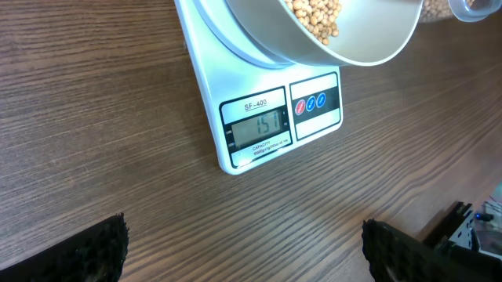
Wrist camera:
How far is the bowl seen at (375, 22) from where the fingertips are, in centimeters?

It measures 19.7 cm.

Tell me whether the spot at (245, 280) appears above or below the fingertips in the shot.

In the shot, the spot at (245, 280) is below the fingertips.

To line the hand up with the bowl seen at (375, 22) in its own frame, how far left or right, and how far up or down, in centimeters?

The gripper should go 10.0 cm right and 6.9 cm up.

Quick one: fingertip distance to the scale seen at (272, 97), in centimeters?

About 14.3 cm.

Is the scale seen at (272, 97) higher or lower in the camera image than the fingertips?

In the camera image, the scale seen at (272, 97) appears higher than the fingertips.

